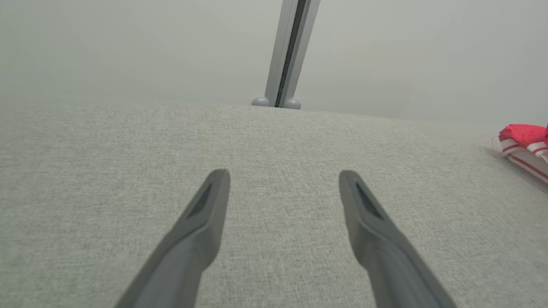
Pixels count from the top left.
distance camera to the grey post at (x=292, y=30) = 590 millimeters
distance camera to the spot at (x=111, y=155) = 221 millimeters
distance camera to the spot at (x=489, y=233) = 216 millimeters
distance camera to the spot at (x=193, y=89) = 600 millimeters
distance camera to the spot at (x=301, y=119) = 333 millimeters
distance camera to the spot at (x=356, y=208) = 81 millimeters
